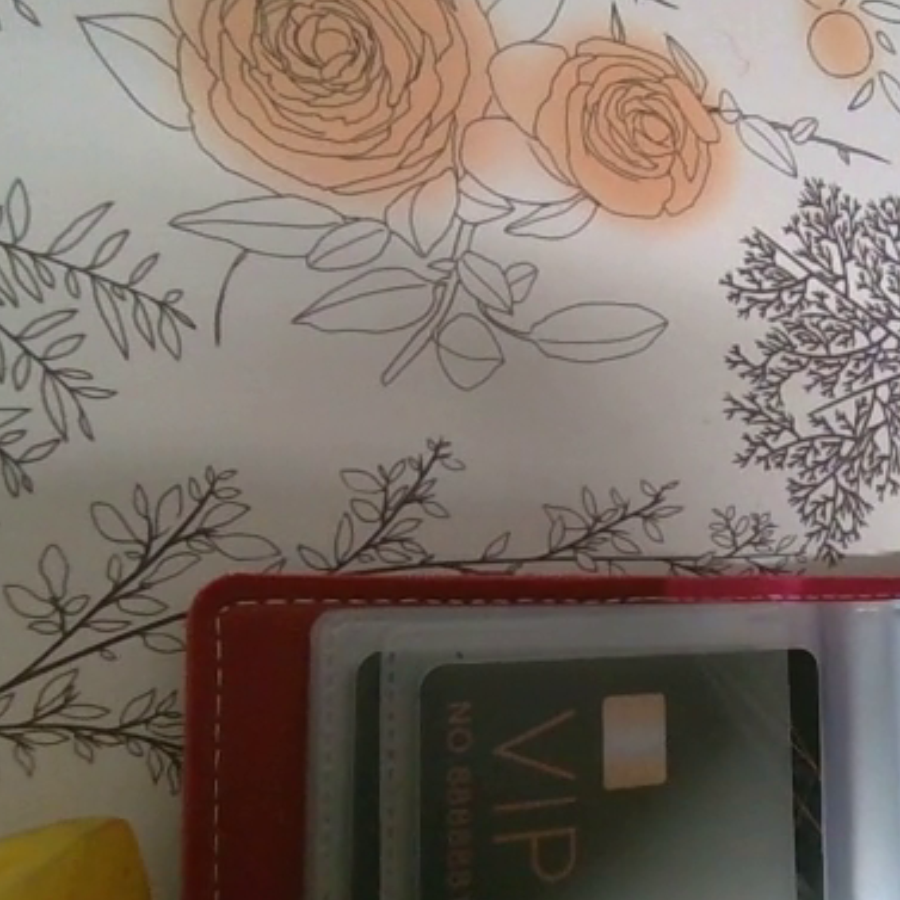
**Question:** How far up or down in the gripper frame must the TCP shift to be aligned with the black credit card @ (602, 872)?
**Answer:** Down by 0.2 inches.

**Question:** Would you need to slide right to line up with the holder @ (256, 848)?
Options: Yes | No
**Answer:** No

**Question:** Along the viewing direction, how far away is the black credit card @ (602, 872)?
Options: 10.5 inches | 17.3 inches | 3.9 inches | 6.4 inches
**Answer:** 3.9 inches

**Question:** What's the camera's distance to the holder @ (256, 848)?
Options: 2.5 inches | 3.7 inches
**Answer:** 3.7 inches

